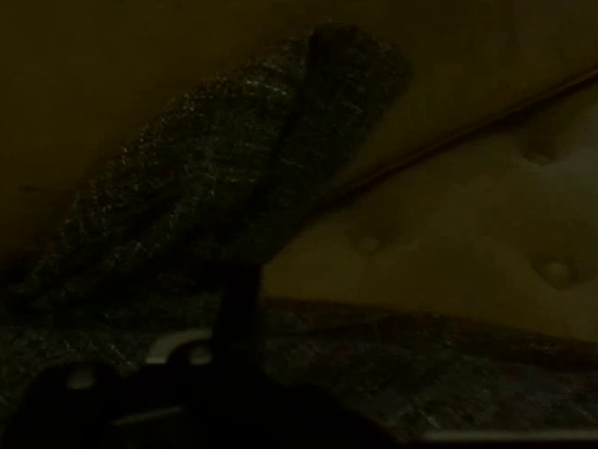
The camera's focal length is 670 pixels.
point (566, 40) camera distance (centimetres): 49.0
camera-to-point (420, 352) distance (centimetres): 33.5
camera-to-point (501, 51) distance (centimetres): 47.0
